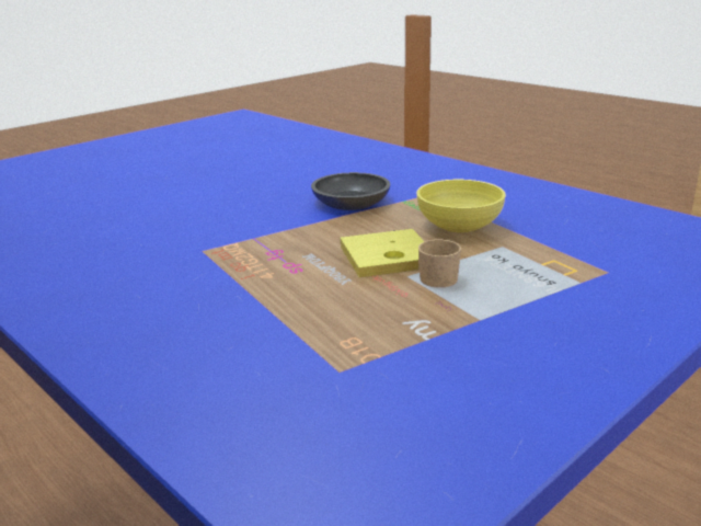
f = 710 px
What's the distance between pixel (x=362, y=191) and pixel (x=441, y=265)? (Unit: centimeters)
29.3 centimetres
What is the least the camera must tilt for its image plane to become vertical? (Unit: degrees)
25°
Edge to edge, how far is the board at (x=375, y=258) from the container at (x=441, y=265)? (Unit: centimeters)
0.8 centimetres
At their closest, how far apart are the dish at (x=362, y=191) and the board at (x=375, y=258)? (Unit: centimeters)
8.9 centimetres
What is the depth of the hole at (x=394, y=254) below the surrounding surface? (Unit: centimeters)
0.7 centimetres
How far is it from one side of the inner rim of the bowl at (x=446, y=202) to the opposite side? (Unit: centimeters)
9.4 centimetres
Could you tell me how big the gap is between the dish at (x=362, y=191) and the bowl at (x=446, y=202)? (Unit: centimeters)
5.8 centimetres
